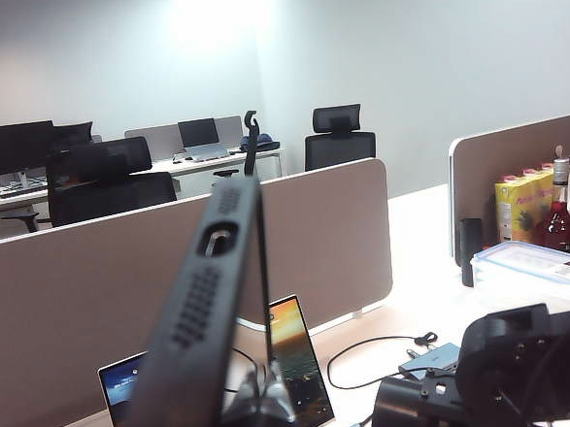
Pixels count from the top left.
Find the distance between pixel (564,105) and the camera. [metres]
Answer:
It's roughly 2.177 m from the lens.
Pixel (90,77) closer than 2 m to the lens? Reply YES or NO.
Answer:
NO
